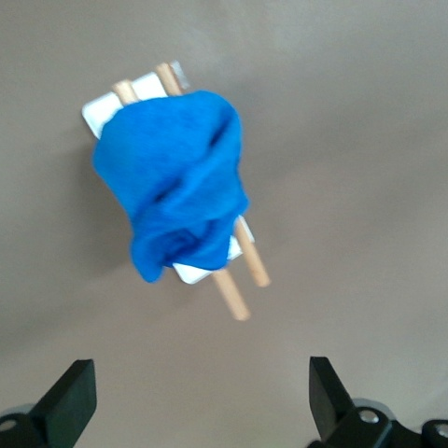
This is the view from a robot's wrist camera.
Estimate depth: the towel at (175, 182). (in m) approx. 0.255 m
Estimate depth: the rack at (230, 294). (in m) approx. 0.344 m
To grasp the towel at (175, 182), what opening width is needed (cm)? approx. 10.8 cm
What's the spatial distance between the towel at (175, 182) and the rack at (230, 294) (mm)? approx. 136 mm
